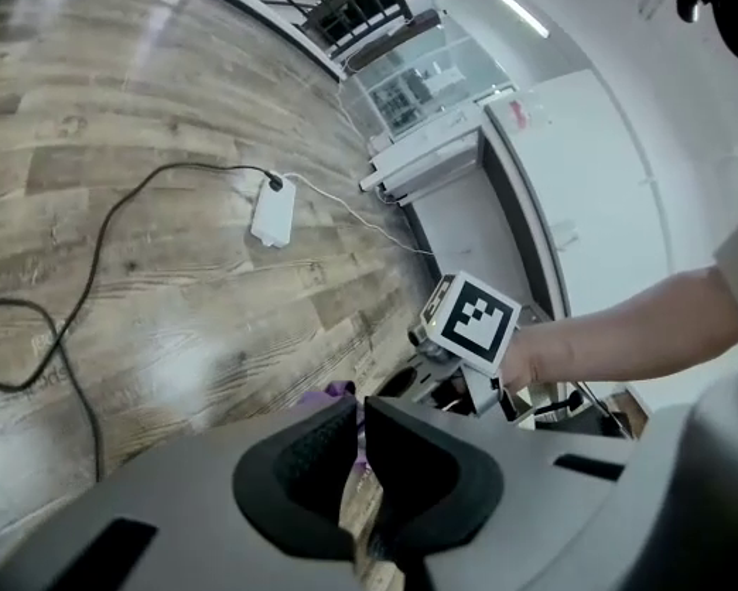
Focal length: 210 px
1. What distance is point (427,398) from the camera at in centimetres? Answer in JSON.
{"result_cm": 17.4}
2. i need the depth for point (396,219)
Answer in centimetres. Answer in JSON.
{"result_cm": 145.3}
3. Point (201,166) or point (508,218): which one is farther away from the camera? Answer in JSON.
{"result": "point (508,218)"}
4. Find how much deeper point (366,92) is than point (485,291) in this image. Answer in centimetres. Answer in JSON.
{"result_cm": 193.2}
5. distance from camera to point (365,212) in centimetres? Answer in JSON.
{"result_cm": 101.8}
